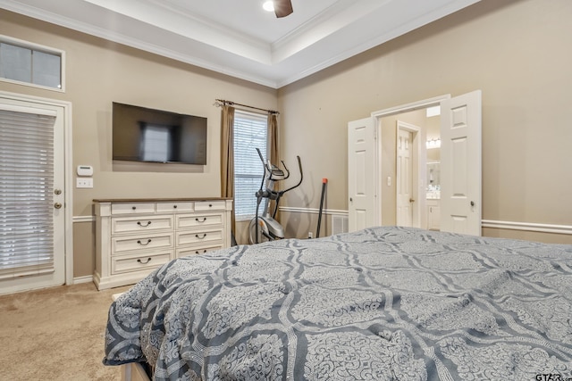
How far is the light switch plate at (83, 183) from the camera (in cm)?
327.9
